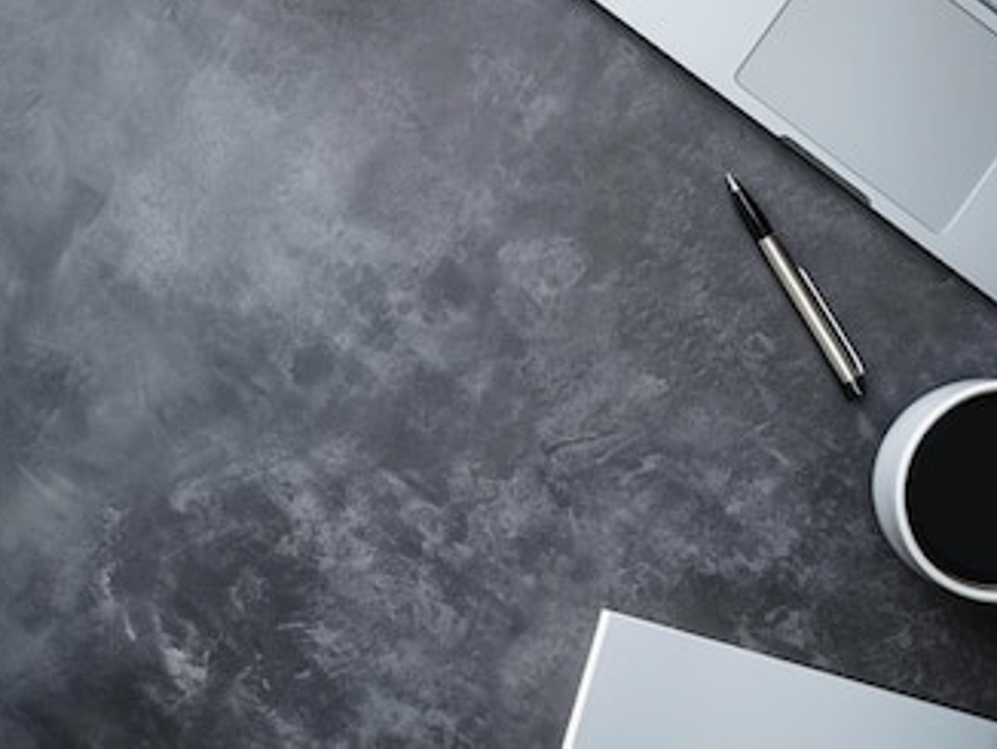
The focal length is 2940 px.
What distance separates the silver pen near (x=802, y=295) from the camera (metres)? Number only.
1.184
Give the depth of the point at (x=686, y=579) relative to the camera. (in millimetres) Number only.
1190
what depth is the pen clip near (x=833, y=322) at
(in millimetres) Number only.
1187
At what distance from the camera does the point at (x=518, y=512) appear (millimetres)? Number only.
1191
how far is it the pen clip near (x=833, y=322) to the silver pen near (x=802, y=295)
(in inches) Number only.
0.7
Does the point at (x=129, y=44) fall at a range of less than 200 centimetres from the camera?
yep
